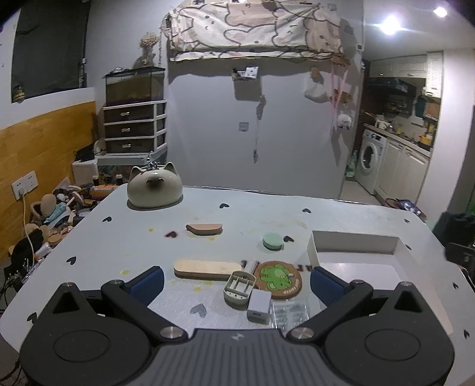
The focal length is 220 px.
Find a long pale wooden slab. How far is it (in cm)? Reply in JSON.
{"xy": [206, 269], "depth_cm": 42.2}
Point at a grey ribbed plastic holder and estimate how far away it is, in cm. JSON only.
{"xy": [239, 287], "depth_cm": 39.1}
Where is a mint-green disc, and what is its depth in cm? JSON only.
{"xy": [272, 241], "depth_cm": 51.0}
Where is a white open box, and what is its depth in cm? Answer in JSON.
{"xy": [356, 242], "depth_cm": 49.2}
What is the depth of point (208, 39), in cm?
89.7
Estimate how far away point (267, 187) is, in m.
1.370
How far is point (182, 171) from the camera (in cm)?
136.9
